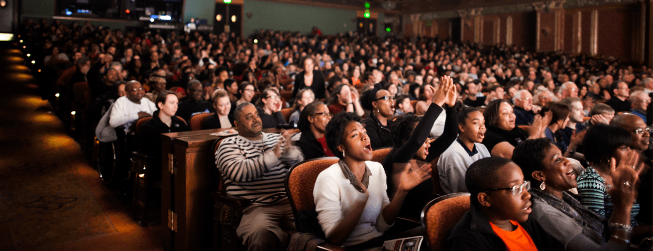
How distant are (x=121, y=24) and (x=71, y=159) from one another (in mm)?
11044

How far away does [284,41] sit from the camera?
1355cm

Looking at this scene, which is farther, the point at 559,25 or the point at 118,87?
the point at 559,25

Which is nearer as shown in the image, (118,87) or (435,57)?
(118,87)

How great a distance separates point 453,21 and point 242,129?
1832 centimetres

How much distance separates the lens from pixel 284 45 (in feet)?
43.5

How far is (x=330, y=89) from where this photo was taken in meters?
6.22

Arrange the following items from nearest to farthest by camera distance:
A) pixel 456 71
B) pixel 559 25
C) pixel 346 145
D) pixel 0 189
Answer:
1. pixel 346 145
2. pixel 0 189
3. pixel 456 71
4. pixel 559 25

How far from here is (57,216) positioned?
3.20 meters

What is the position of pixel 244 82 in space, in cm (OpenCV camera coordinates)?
(-91, -48, 491)

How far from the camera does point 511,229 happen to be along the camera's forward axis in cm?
146

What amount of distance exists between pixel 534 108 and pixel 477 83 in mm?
2243

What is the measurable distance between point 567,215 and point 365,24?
62.3 feet

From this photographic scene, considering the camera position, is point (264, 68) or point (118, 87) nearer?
point (118, 87)

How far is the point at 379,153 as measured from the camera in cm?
244

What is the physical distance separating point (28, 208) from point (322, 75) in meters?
3.47

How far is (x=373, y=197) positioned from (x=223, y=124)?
6.75 feet

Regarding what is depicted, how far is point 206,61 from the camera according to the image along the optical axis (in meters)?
8.88

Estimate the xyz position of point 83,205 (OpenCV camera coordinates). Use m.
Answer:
(-1.90, 0.63, 3.47)

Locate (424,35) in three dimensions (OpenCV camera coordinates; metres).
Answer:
(4.45, -4.09, 20.08)

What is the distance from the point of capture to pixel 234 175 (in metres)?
2.19

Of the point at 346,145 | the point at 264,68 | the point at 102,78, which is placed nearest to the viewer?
the point at 346,145

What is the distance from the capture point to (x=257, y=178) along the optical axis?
231 centimetres
